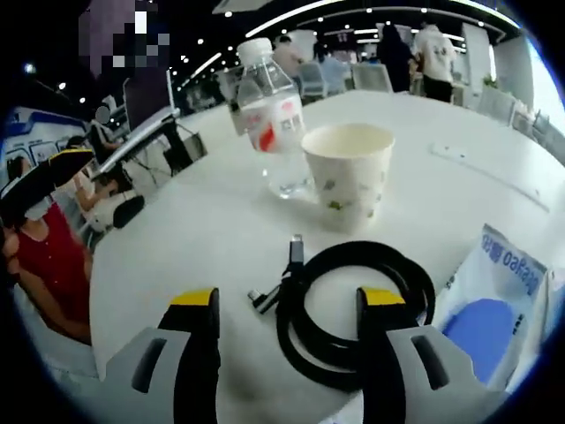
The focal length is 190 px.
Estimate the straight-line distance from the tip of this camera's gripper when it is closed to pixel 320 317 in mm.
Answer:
28

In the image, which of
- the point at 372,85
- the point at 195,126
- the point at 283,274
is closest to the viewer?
the point at 283,274

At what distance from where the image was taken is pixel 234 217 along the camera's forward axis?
21.3 cm

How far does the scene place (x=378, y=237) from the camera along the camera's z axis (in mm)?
147

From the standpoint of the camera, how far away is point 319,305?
0.386 feet

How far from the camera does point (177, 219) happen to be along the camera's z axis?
0.244 metres

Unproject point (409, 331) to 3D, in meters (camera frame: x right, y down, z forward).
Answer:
(0.051, 0.051, 0.052)

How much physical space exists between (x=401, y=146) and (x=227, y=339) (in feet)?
1.109

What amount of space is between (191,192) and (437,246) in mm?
351

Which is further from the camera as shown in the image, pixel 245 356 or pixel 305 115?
pixel 305 115

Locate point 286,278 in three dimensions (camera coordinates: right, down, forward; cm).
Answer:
(0.0, 4.9, 12.5)

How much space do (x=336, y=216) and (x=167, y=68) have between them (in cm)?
52.3

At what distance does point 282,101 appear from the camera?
14.6 centimetres

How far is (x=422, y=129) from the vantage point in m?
0.292

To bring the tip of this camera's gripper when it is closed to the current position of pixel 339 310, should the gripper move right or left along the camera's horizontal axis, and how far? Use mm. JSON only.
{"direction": "right", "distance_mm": 25}

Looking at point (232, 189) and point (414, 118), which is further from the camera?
point (414, 118)

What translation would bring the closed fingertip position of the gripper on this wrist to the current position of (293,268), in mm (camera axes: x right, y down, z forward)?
(-6, -12, 1)

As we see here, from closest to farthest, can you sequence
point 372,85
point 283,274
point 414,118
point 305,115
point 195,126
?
1. point 283,274
2. point 414,118
3. point 305,115
4. point 195,126
5. point 372,85

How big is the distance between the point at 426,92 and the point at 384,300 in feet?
8.516

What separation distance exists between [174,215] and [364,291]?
0.898 ft

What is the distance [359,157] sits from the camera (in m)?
0.102

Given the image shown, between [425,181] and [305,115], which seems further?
[305,115]

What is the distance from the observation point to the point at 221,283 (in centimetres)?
14.8

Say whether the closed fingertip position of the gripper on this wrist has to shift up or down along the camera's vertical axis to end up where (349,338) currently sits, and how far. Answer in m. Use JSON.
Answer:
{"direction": "down", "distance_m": 0.028}

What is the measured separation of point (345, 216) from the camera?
5.67 inches

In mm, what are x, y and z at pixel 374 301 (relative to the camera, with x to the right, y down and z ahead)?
(47, 49, 82)

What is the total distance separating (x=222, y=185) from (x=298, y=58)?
3.201m
